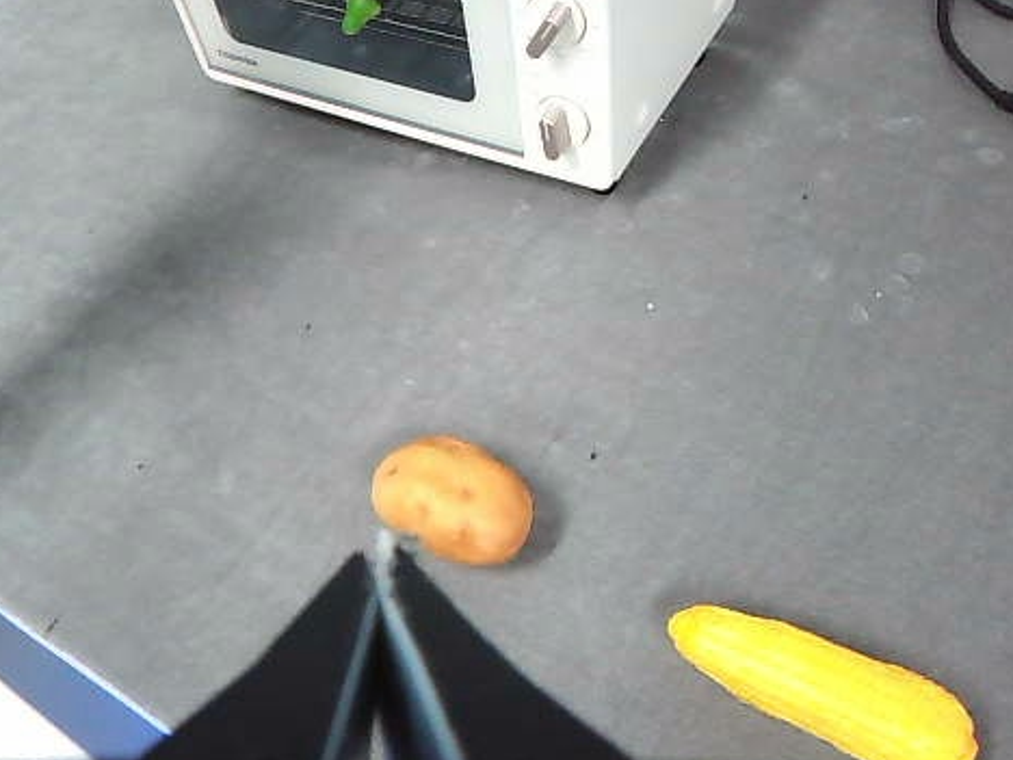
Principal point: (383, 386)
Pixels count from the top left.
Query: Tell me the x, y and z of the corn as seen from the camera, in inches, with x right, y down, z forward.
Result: (8.6, 5.6, 16.7)
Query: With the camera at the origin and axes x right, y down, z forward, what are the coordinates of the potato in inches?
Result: (1.2, 2.1, 20.1)
